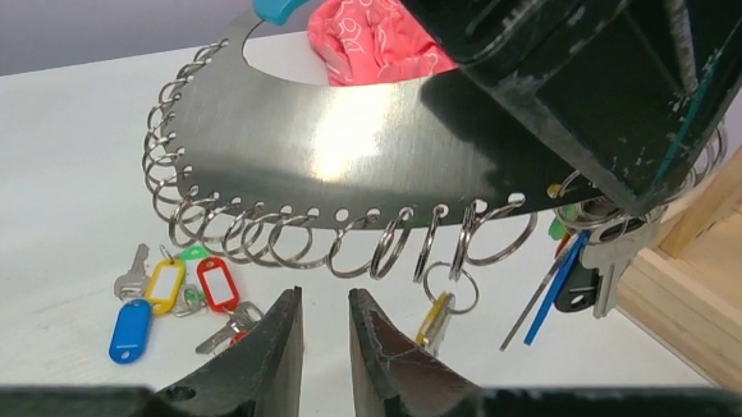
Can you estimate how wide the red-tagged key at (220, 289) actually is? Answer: 2.1 cm
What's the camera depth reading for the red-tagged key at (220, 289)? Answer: 35.6 cm
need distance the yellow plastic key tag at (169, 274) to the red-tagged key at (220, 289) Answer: 4.0 cm
